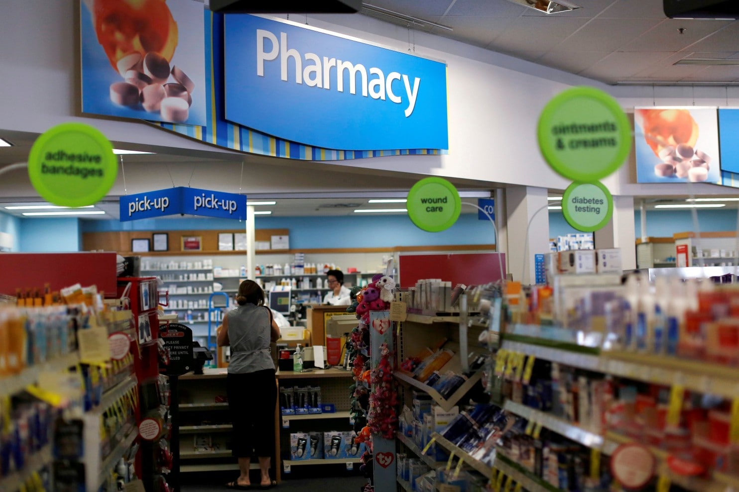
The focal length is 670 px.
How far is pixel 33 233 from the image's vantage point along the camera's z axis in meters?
13.4

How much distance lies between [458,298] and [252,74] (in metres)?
3.40

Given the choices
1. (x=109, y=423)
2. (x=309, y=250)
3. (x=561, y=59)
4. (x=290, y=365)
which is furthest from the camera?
(x=309, y=250)

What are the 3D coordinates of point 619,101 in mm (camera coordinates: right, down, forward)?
(3624, -2099, 9633)

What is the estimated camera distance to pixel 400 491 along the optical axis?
4766mm

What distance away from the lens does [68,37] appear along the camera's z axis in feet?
16.5

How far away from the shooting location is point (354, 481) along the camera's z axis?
627 centimetres

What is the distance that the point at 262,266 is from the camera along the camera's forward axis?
14.3m

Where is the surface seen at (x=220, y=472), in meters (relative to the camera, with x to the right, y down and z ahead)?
(-1.52, 2.31, 6.78)

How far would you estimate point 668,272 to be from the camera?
708cm

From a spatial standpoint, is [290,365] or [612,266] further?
[290,365]

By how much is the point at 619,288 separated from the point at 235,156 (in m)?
4.59

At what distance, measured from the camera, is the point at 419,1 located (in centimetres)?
679

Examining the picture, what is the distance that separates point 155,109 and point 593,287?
4.23 metres

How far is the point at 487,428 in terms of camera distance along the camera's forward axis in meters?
3.26

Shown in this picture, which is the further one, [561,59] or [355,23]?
[561,59]

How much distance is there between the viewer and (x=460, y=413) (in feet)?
11.5

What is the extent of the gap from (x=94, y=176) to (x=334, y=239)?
12197mm

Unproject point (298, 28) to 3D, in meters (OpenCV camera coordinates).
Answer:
(-0.68, -2.10, 6.41)

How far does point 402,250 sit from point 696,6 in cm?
1125

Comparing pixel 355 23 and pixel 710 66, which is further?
pixel 710 66

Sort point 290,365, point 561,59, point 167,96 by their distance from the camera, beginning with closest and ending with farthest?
point 167,96
point 290,365
point 561,59

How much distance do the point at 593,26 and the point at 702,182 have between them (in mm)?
3431
